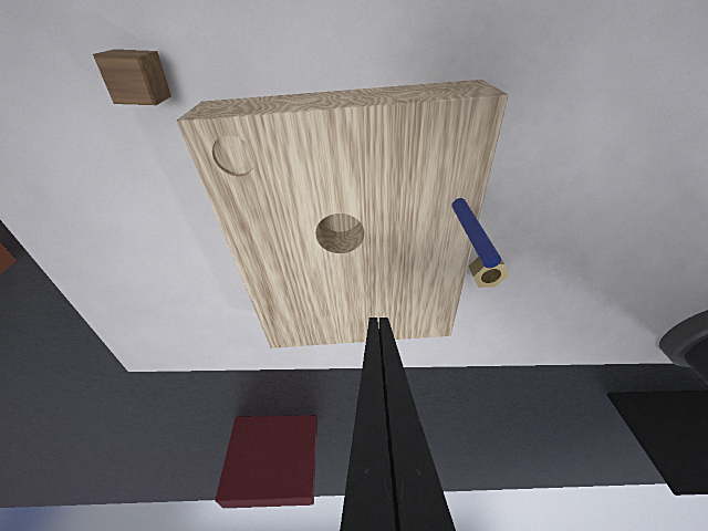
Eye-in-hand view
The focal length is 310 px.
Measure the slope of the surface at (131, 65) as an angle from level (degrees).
0

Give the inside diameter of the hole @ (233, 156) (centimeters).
2.1

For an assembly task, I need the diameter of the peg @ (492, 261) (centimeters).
0.8

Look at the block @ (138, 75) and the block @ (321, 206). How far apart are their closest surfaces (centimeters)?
1.6

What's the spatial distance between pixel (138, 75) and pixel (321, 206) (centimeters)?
10.6

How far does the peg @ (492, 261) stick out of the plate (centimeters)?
5.2

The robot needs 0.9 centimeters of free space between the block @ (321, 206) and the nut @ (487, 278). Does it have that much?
Yes

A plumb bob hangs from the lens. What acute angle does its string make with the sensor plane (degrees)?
49

